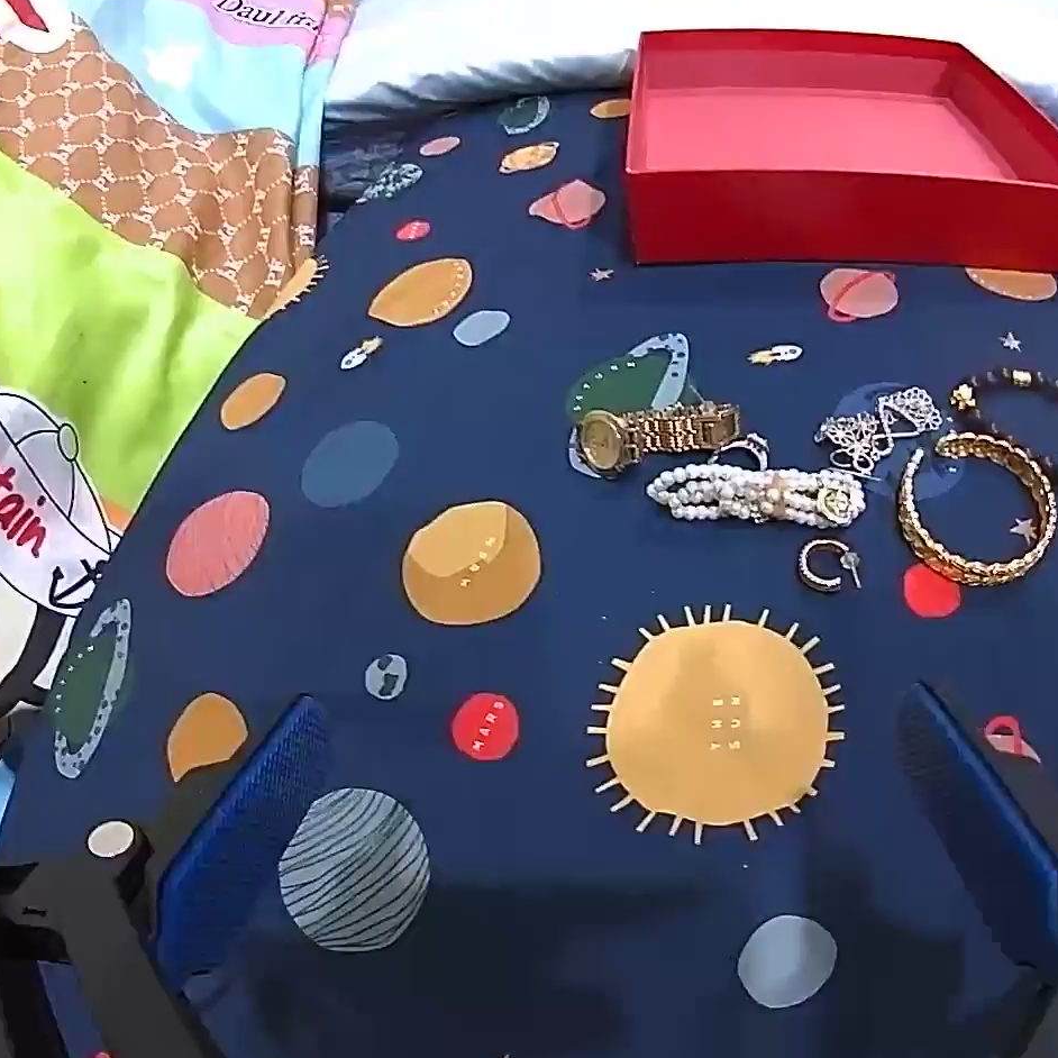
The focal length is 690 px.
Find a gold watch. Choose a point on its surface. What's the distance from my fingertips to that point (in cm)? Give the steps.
Where the fingertips would meet: pixel (604, 666), depth ≈ 13.1 cm
Gold watch: pixel (614, 443), depth ≈ 22.9 cm
Forward = object depth − fingertip depth = 22.9 − 13.1 = 9.8 cm
Right of the fingertips ≈ 0.3 cm
Down from the fingertips ≈ -4.9 cm
Distance = √(forward² + right² + down²) = √(9.8² + 0.3² + (-4.9)²) = 11.0 cm
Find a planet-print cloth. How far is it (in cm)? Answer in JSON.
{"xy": [620, 919], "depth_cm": 14.8}
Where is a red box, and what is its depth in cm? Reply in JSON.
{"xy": [771, 144], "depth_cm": 37.7}
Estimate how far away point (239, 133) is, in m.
0.409
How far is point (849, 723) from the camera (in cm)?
17.4
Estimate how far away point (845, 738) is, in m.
0.172
